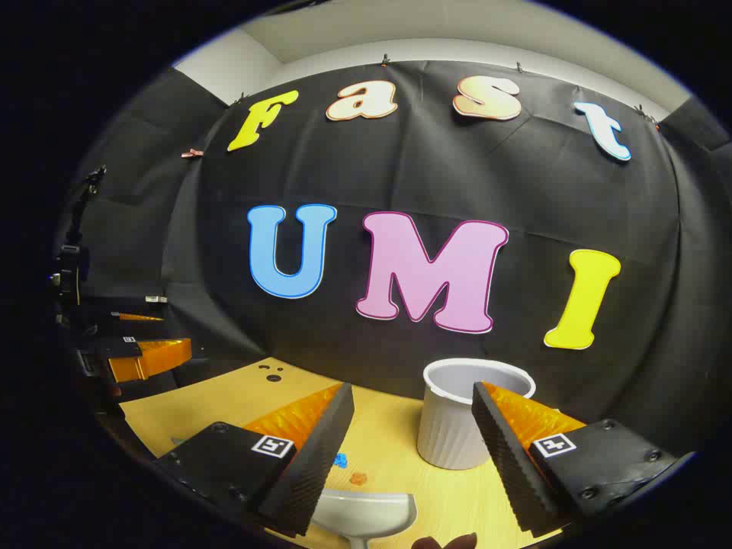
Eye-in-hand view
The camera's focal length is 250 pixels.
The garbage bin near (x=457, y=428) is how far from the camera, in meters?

0.276 m

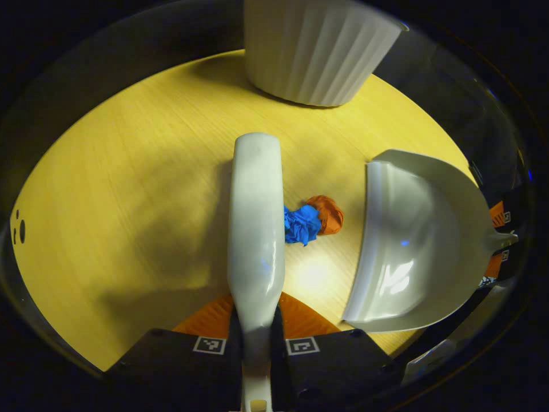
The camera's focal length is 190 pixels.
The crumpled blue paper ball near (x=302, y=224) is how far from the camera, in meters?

0.147 m

